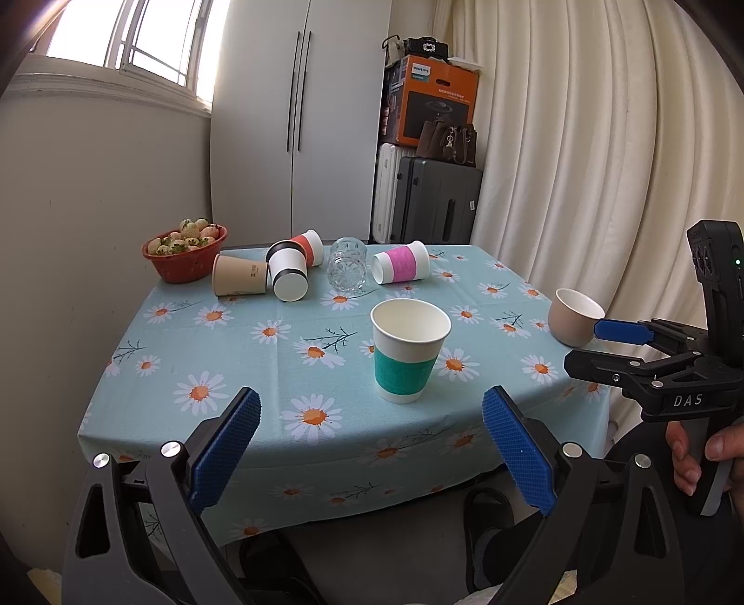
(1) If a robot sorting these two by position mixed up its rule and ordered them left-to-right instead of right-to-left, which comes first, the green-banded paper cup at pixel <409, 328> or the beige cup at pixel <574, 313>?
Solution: the green-banded paper cup
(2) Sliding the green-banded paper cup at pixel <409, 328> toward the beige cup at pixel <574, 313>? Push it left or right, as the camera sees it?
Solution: right
